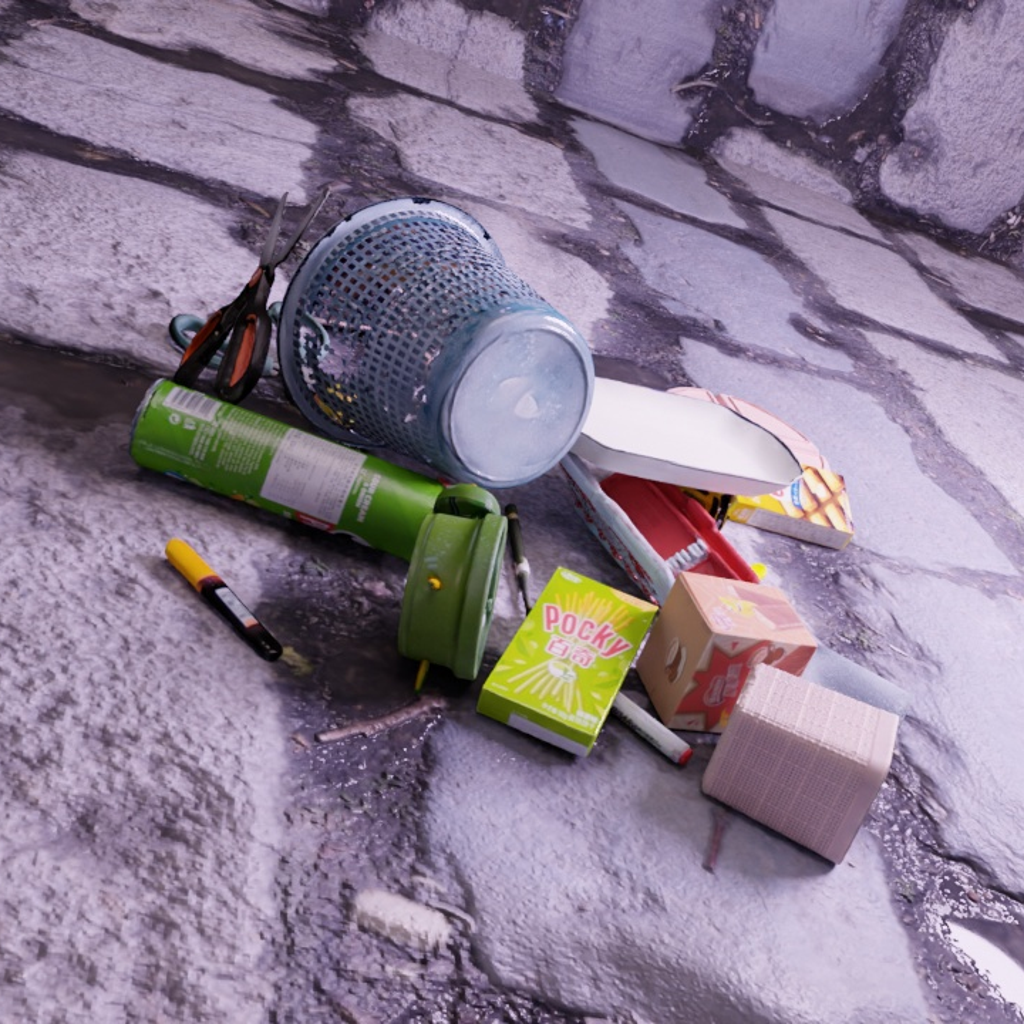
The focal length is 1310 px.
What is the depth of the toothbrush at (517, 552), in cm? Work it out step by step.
Edge pixels: (507, 504), (530, 610)
True span across the view: about 8.9 cm
Apparent span = sqrt((530 - 507)^2 + (610 - 504)^2) = 108 px
Depth = focal length * true span / apparent span = 1310 * 8.9 / 108 = 108.0 cm
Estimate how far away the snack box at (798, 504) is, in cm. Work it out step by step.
Edge pixels: (732, 500), (853, 533)
True span across the view: about 13.2 cm
Apparent span = sqrt((853 - 732)^2 + (533 - 500)^2) = 125 px
Depth = focal length * true span / apparent span = 1310 * 13.2 / 125 = 138.3 cm
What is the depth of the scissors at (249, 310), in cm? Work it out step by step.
Edge pixels: (325, 184), (219, 399)
True span across the view: about 19.6 cm
Apparent span = sqrt((325 - 219)^2 + (399 - 184)^2) = 240 px
Depth = focal length * true span / apparent span = 1310 * 19.6 / 240 = 107.0 cm
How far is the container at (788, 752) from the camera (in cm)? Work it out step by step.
Edge pixels: (728, 720), (877, 794)
True span across the view: about 11.7 cm
Apparent span = sqrt((877 - 728)^2 + (794 - 720)^2) = 166 px
Depth = focal length * true span / apparent span = 1310 * 11.7 / 166 = 92.3 cm
